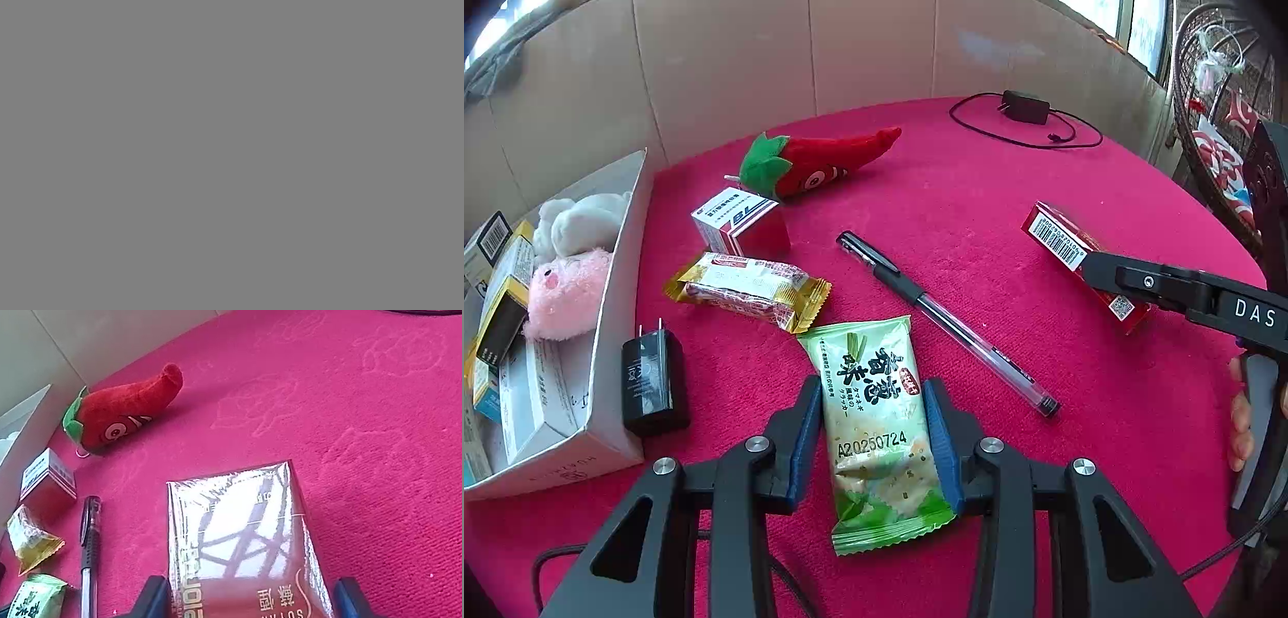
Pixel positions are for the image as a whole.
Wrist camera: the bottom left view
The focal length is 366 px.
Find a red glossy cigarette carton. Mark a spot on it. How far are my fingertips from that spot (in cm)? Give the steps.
Where the fingertips would meet: at (255, 589), depth: about 12.9 cm
Red glossy cigarette carton: at (251, 573), depth: about 11.0 cm
Forward = object depth - fingertip depth = 11.0 - 12.9 = -1.9 cm
Right of the fingertips: about -0.1 cm
Down from the fingertips: about -1.1 cm
Straight-line distance = sqrt(forward^2 + right^2 + down^2) = sqrt((-1.9)^2 + (-0.1)^2 + (-1.1)^2) = 2.2 cm
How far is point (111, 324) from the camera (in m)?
0.388
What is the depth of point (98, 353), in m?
0.411
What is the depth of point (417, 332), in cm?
21.6
